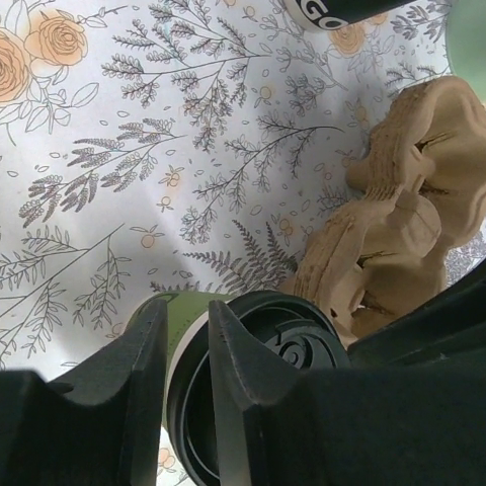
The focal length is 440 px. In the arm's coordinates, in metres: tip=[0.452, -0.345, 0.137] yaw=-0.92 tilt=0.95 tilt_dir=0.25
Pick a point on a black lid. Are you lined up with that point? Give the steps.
Black lid: pixel (280, 318)
Where the gripper would land if lowered vertically: (93, 275)
Offset right in the picture: about 0.049 m
Offset up in the picture: about -0.012 m
Picture right, in the arm's axes = (cos(yaw), sin(yaw)) = (cos(-0.92), sin(-0.92)) = (0.606, -0.796)
Picture up, in the arm's axes = (-sin(yaw), cos(yaw)) = (0.796, 0.606)
Move = offset right * picture right + offset up * picture up = 0.049 * (0.606, -0.796) + (-0.012) * (0.796, 0.606) = (0.020, -0.046) m
Goal = tip + move = (0.452, -0.345) + (0.020, -0.046) = (0.472, -0.391) m
Distance to move = sqrt(0.020^2 + (-0.046)^2) = 0.050 m
Lined up (within 0.02 m)? 0.050 >= 0.02, so no
